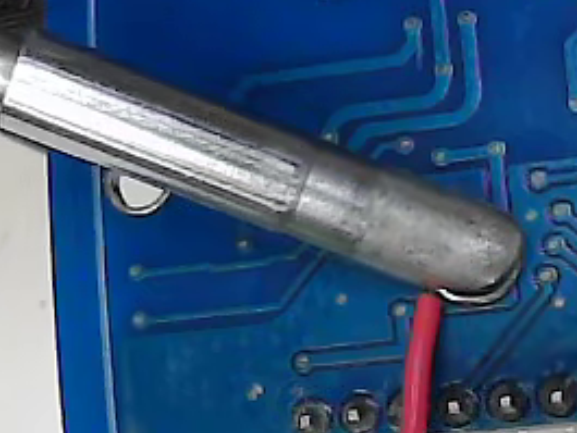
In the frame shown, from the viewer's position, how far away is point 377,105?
0.162 metres

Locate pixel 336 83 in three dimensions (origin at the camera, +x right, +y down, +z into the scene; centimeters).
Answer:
(0.5, -1.4, 16.3)

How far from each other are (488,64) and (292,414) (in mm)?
43

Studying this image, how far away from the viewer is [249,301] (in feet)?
0.534

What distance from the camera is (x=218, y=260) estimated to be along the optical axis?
0.539 ft

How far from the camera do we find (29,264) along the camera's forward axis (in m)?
0.260

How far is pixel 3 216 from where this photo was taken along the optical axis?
26.3 centimetres

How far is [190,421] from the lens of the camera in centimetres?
16.3

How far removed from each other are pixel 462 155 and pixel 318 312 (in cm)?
2.3

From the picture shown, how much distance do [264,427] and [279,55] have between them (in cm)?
4.1

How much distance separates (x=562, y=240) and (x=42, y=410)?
12.7cm

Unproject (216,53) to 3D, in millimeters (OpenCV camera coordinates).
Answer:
(-8, -18, 167)

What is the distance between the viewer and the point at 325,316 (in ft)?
0.526

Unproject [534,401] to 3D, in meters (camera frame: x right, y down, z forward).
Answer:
(0.025, 0.019, 0.153)

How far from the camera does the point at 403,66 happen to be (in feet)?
0.529

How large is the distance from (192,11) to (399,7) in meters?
0.024

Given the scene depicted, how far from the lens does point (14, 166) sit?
0.865 ft
